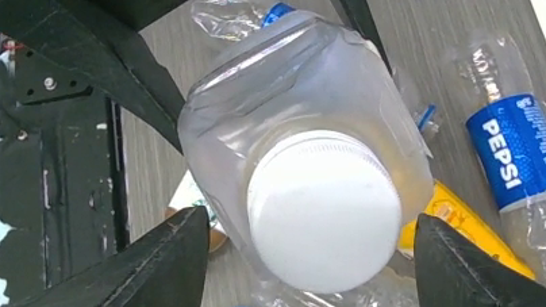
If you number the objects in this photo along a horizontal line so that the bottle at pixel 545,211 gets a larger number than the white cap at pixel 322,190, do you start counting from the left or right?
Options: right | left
left
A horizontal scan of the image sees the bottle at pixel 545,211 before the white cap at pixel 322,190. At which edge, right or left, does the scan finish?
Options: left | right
left
